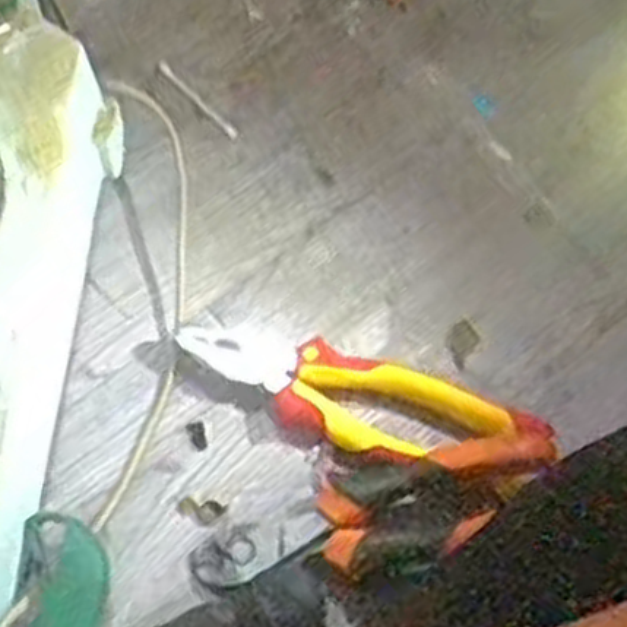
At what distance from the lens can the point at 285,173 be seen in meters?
0.684

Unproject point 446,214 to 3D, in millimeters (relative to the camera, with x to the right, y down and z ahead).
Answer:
(75, -57, 661)

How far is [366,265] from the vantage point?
66.2 cm

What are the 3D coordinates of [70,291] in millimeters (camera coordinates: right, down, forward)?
(-133, -12, 622)

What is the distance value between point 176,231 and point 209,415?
0.361 feet

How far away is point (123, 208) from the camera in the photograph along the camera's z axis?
666 mm

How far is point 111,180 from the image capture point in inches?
26.56

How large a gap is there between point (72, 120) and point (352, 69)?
0.591 ft

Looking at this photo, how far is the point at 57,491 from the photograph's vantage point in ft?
1.956

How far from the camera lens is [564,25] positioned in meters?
0.698

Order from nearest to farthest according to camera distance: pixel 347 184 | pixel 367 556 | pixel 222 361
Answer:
pixel 367 556
pixel 222 361
pixel 347 184

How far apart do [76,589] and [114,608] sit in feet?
0.075

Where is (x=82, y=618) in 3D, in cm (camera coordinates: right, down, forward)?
(-11.2, 14.8, 55.4)

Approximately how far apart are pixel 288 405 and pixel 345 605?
105 mm

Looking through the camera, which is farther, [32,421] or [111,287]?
[111,287]

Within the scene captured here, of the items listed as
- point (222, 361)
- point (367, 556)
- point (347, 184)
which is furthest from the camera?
point (347, 184)

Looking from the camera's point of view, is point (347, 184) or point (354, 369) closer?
point (354, 369)

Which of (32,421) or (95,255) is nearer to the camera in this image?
(32,421)

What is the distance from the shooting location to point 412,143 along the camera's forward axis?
671 millimetres

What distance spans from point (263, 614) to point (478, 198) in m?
0.257

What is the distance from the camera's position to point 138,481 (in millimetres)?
598

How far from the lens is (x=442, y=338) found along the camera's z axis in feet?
2.089

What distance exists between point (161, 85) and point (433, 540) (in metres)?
0.324
